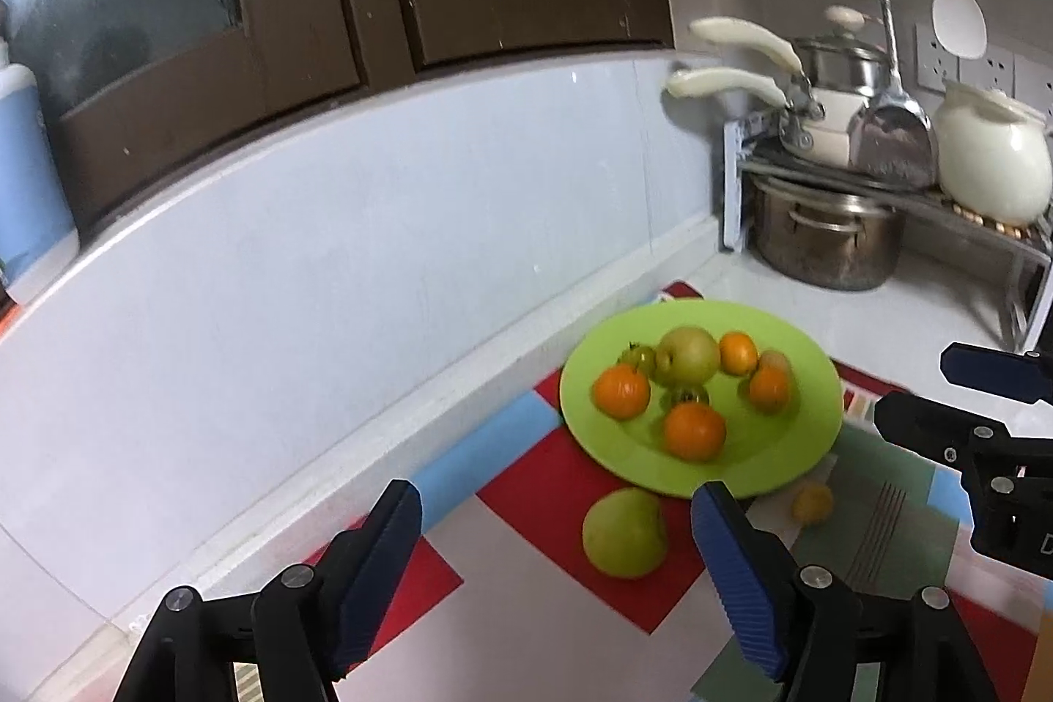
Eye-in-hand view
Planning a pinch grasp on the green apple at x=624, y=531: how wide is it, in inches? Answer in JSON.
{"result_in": 1.8}
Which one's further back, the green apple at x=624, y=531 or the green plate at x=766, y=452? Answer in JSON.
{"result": "green plate"}
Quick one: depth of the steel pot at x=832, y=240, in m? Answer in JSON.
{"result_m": 0.392}
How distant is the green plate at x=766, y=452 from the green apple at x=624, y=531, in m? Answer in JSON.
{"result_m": 0.126}
